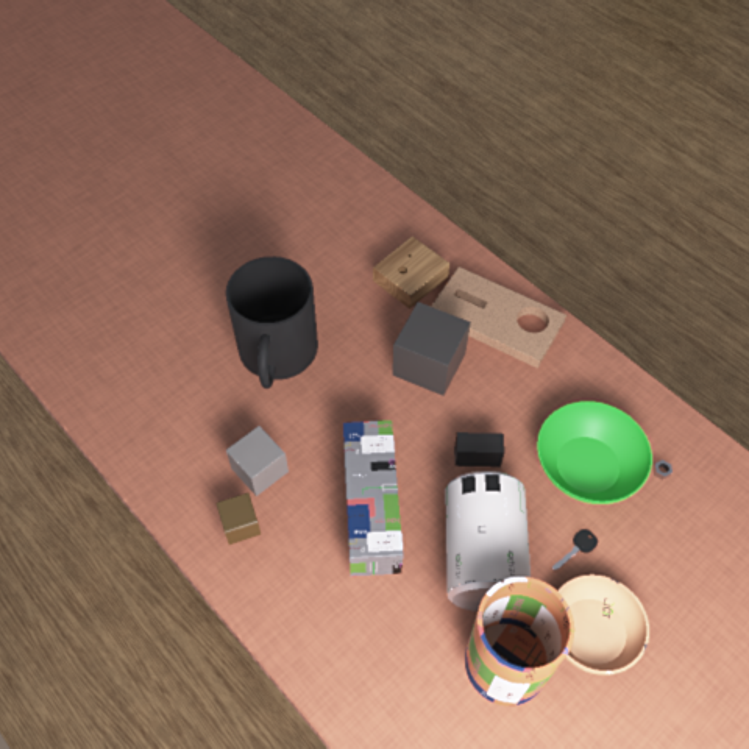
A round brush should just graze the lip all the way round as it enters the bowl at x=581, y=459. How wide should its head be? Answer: About 108 mm.
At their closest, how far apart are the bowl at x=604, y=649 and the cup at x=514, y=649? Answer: About 5 mm.
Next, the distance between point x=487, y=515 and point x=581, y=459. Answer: About 160 mm.
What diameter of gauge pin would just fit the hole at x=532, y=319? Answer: About 35 mm.
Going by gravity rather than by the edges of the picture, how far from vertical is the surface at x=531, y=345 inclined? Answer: About 89°.
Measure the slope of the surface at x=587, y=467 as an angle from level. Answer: About 0°.
